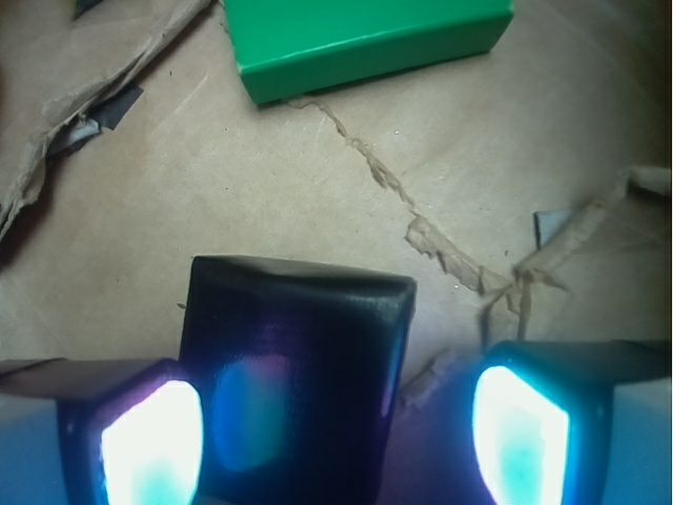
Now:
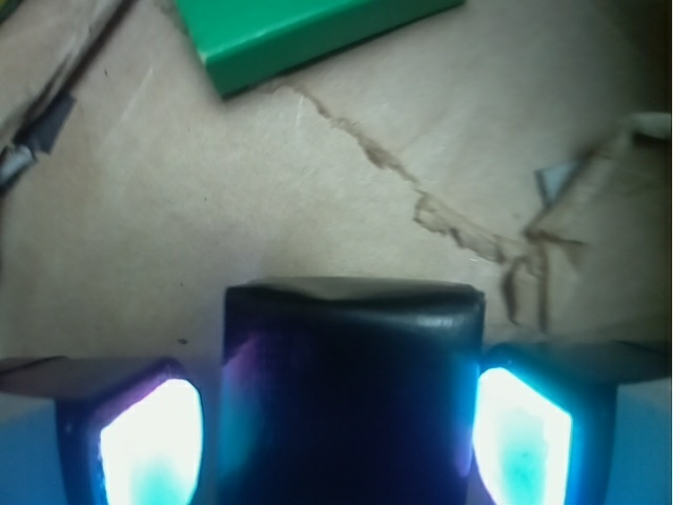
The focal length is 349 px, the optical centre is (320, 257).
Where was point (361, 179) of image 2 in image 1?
[363, 193]
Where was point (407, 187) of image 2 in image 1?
[403, 208]
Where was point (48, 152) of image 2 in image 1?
[112, 127]
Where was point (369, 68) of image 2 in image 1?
[389, 99]
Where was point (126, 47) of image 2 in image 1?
[190, 55]
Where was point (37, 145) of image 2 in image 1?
[104, 120]
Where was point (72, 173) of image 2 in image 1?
[126, 148]
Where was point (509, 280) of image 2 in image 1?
[487, 312]
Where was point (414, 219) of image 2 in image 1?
[405, 237]
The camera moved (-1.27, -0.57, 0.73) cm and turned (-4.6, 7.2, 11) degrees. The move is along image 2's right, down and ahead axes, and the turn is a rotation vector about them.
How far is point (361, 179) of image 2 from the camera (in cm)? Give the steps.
Match in image 1: (363, 193)
Lens distortion: small
Corrected for the turn = (363, 193) rotated by (4.6, -7.2, -11) degrees = (304, 161)
Disparity in x = 304 - 361 = -57 px
Pixels from centre = 304 - 320 = -16 px
Depth = (focal length × move right - pixels from centre × move ahead) / disparity = (349 × (-1.27) - (-16) × 0.73) / (-57) = (-443.23 - (-11.68)) / (-57) = -431.55 / (-57) = 7.6 cm
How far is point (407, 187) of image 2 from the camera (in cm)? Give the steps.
Match in image 1: (403, 208)
Lens distortion: small
Corrected for the turn = (403, 208) rotated by (4.6, -7.2, -11) degrees = (346, 170)
Disparity in x = 346 - 407 = -61 px
Pixels from centre = 346 - 320 = 26 px
Depth = (focal length × move right - pixels from centre × move ahead) / disparity = (349 × (-1.27) - 26 × 0.73) / (-61) = (-443.23 - 18.98) / (-61) = -462.21 / (-61) = 7.6 cm
